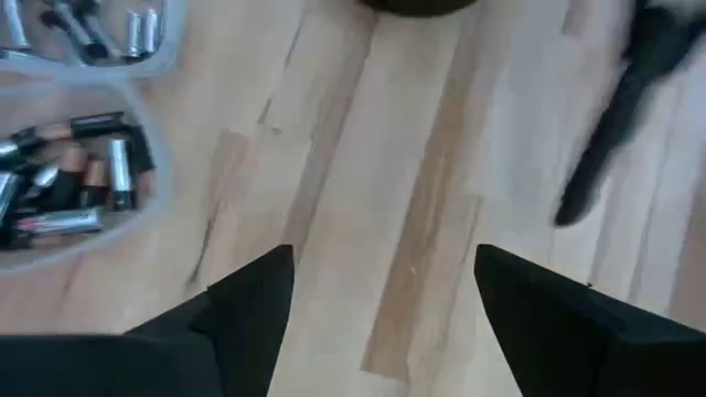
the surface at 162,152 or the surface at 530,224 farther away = The surface at 530,224
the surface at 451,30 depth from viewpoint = 340 mm
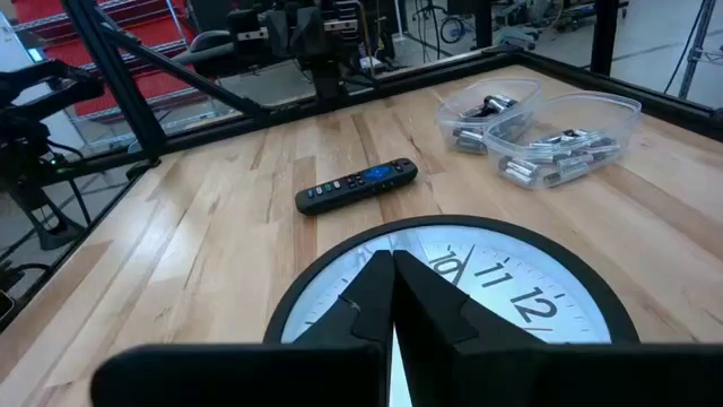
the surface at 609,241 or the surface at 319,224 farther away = The surface at 319,224
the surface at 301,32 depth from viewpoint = 500 mm
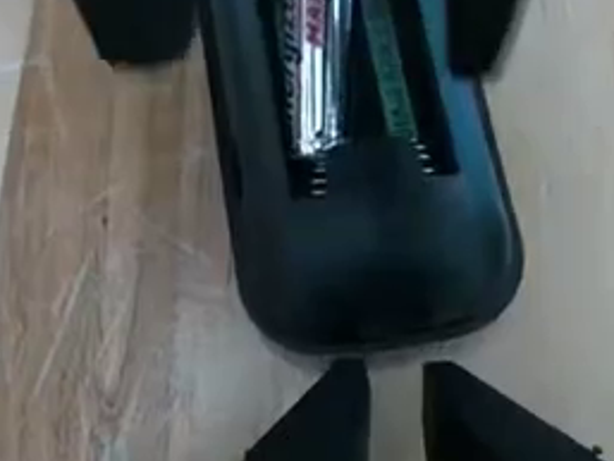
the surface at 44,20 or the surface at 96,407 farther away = The surface at 44,20
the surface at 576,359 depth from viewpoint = 121 mm
